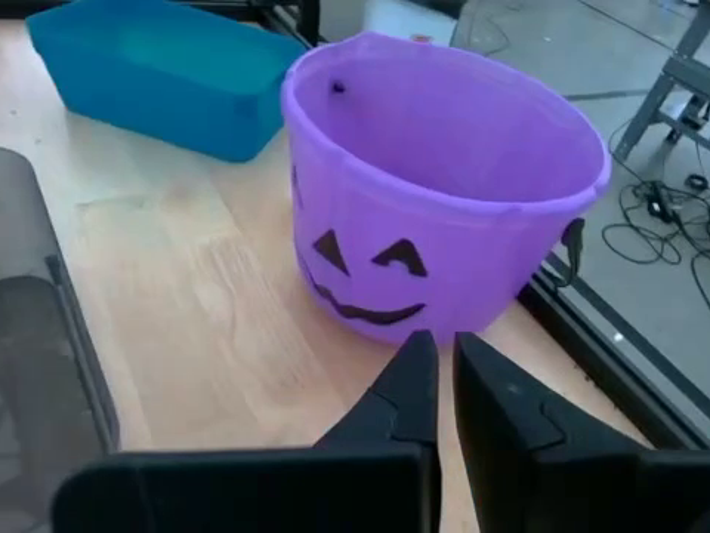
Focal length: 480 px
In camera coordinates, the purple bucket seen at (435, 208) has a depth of 19.4 cm.
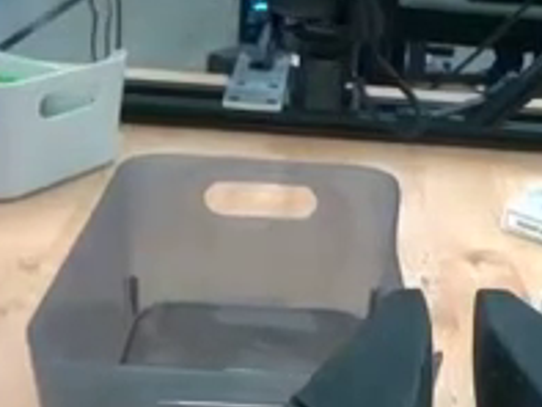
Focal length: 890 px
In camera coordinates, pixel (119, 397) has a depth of 29.0 cm.
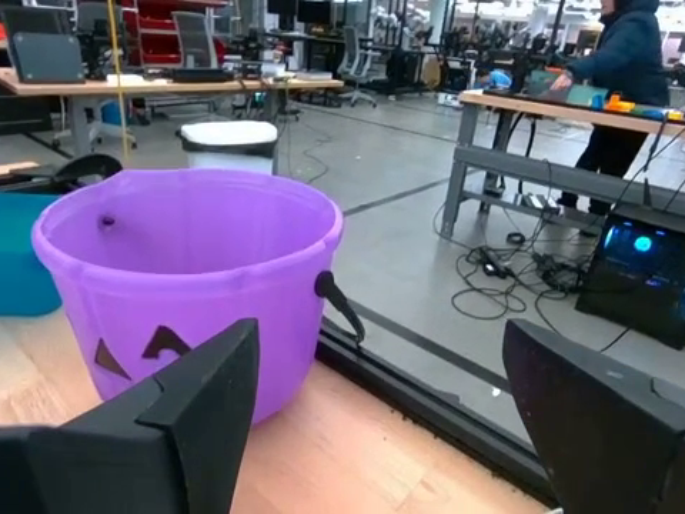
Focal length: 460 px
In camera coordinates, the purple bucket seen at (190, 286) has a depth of 21.2 cm.
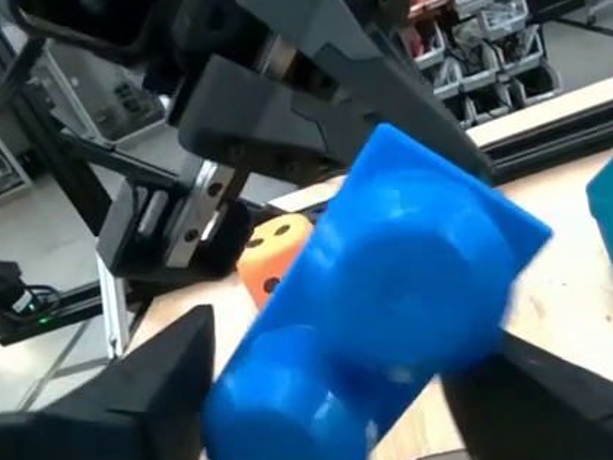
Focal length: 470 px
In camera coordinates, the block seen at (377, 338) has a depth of 6.7 cm.
